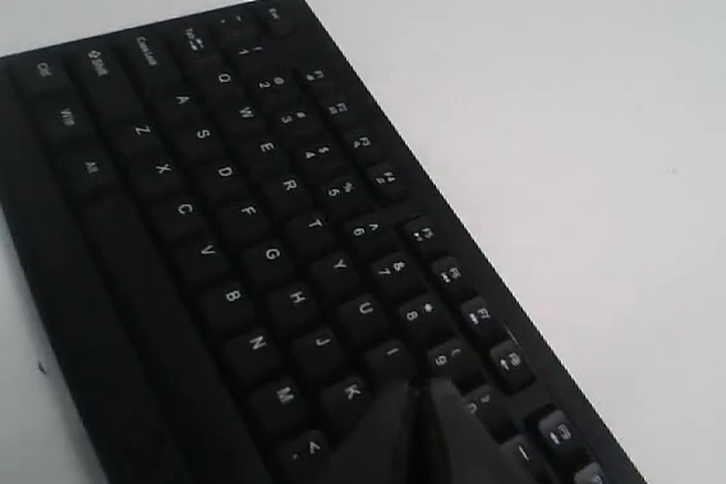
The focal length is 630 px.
lateral correction for the keyboard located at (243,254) ... 6 cm left
forward gap from fingertips along the approach axis to the keyboard ... 11 cm
